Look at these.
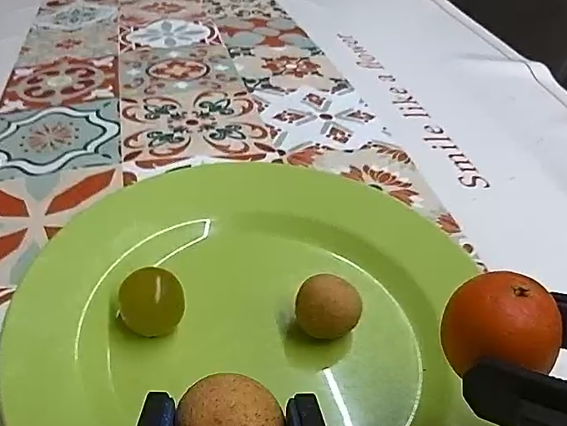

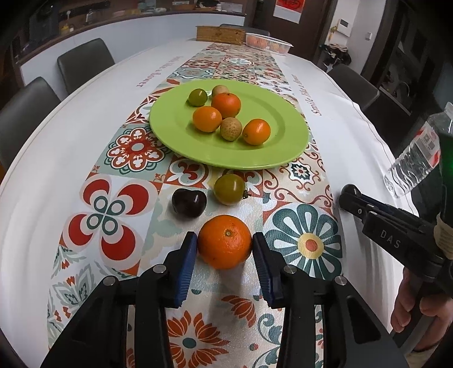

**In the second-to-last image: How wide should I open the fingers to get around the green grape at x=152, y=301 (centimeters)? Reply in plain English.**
Something like 3 centimetres.

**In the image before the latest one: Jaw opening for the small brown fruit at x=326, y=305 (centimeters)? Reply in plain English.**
I'd put it at 3 centimetres.

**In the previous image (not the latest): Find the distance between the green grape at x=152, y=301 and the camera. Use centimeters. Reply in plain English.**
The depth is 20 centimetres.

